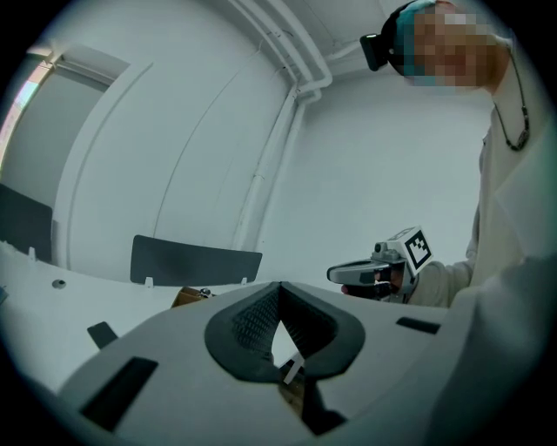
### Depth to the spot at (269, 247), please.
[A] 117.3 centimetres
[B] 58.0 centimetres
A

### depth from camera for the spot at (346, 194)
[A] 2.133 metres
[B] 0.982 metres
B

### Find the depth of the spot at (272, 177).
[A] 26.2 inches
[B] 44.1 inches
B

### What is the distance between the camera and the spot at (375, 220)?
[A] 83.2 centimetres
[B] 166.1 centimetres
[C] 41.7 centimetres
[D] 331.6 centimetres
A

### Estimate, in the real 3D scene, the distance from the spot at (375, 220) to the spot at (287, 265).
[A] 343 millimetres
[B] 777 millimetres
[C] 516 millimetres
B

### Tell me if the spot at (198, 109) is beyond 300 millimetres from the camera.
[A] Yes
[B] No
A

